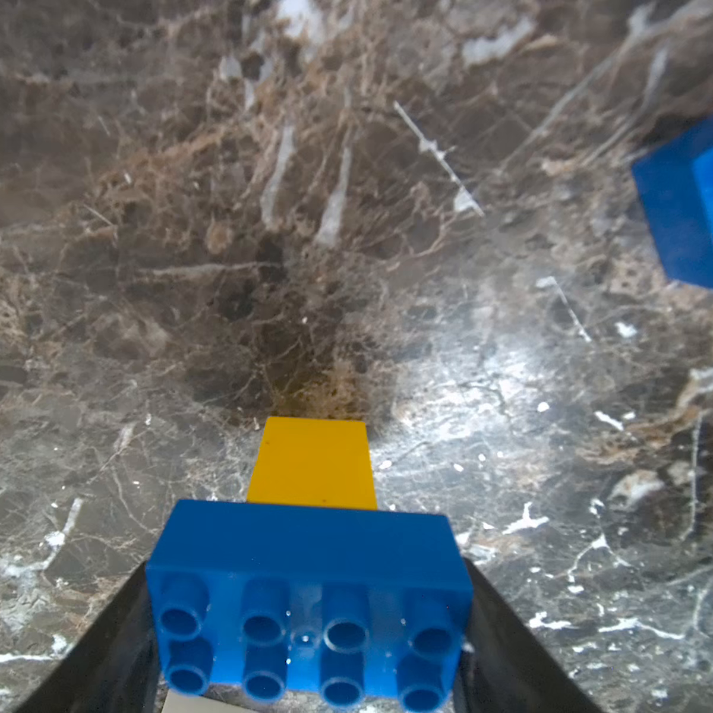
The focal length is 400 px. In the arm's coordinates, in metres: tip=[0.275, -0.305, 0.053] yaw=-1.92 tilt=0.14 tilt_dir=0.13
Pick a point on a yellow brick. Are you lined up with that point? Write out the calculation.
Yellow brick: pixel (312, 463)
Where the gripper would land: (303, 583)
Offset right in the image ~ 0.001 m
Offset up in the image ~ 0.017 m
Image right, in the arm's axes = (cos(yaw), sin(yaw)) = (cos(-1.92), sin(-1.92)) = (-0.342, -0.940)
Image up, in the arm's axes = (-sin(yaw), cos(yaw)) = (0.940, -0.342)
Move = offset right * image right + offset up * image up = 0.001 * (-0.342, -0.940) + 0.017 * (0.940, -0.342) = (0.016, -0.007) m
New position = tip + move = (0.275, -0.305) + (0.016, -0.007) = (0.291, -0.312) m
Length of the move = sqrt(0.016**2 + (-0.007)**2) = 0.017 m
Lined up (within 0.02 m)? 0.017 < 0.02, so yes
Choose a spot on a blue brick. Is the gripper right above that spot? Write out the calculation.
Blue brick: pixel (309, 556)
Where the gripper would land: (303, 583)
Offset right in the image ~ 0.002 m
Offset up in the image ~ 0.017 m
Image right, in the arm's axes = (cos(yaw), sin(yaw)) = (cos(-1.92), sin(-1.92)) = (-0.342, -0.940)
Image up, in the arm's axes = (-sin(yaw), cos(yaw)) = (0.940, -0.342)
Move = offset right * image right + offset up * image up = 0.002 * (-0.342, -0.940) + 0.017 * (0.940, -0.342) = (0.015, -0.008) m
New position = tip + move = (0.275, -0.305) + (0.015, -0.008) = (0.290, -0.313) m
Length of the move = sqrt(0.015**2 + (-0.008)**2) = 0.017 m
Lined up (within 0.02 m)? 0.017 < 0.02, so yes
